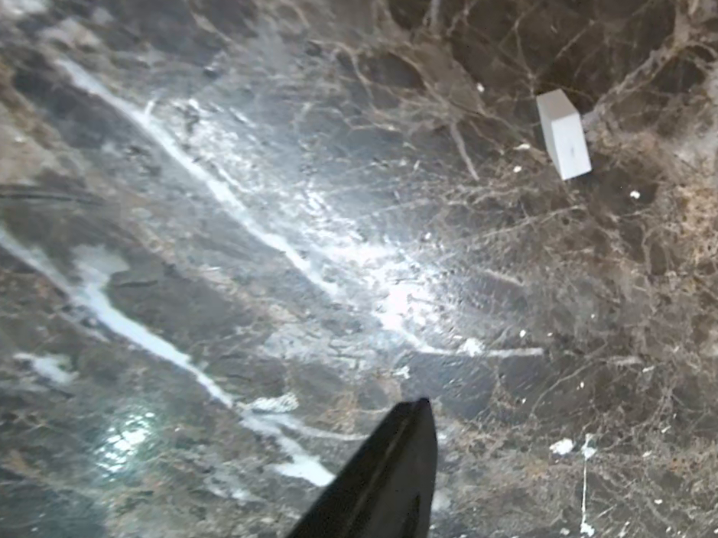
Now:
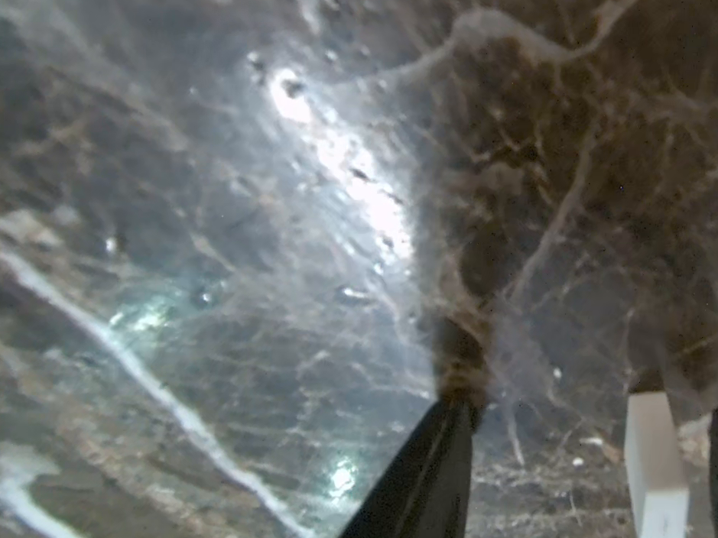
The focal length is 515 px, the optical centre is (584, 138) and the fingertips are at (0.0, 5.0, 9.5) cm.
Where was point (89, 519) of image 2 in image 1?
[159, 312]
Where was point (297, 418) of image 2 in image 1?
[302, 171]
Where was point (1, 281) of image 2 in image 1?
[61, 86]
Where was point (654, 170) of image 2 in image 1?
out of view
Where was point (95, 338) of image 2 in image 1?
[138, 126]
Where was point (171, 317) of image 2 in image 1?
[191, 93]
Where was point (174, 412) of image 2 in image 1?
[208, 185]
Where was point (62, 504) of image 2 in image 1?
[135, 302]
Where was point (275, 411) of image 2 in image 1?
[285, 168]
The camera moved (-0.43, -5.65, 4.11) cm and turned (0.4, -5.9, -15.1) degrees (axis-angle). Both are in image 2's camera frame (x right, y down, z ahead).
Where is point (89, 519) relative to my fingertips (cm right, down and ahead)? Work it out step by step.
In image 1: (159, 312)
Lens distortion: small
Corrected for the turn = (159, 312) rotated by (-0.4, 5.9, 15.1) degrees = (213, 201)
Shift in y = 201 − 519 = -318 px
Pixels from centre = 201 − 138 = 63 px
Depth = (focal length × move down − pixels from centre × move ahead) ÷ shift = (515 × (-5.65) − 63 × 4.11) ÷ (-318) = (-2909.75 − 258.93) ÷ (-318) = -3168.68 ÷ (-318) = 10.0 cm
Right of the camera ≈ -9.6 cm
Down from the camera ≈ 7.0 cm
Offset = (right, down, depth) − fingertips = (-9.6, 7.0, 10.0) − (0.0, 5.0, 9.5) = (-9.6, 2.0, 0.5) cm
If I closed now, would that point be between the fingertips? no
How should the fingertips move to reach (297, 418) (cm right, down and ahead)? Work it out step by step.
In image 1: (302, 171)
Lens distortion: small
Corrected for the turn = (302, 171) rotated by (-0.4, 5.9, 15.1) degrees = (368, 109)
Shift in y = 109 − 418 = -309 px
Pixels from centre = 109 − 138 = -29 px
Depth = (focal length × move down − pixels from centre × move ahead) ÷ shift = (515 × (-5.65) − (-29) × 4.11) ÷ (-309) = (-2909.75 − (-119.19)) ÷ (-309) = -2790.56 ÷ (-309) = 9.0 cm
Right of the camera ≈ -5.0 cm
Down from the camera ≈ 4.6 cm
Offset = (right, down, depth) − fingertips = (-5.0, 4.6, 9.0) − (0.0, 5.0, 9.5) = (-5.0, -0.4, -0.5) cm
If I closed now, would that point be between the fingertips? no
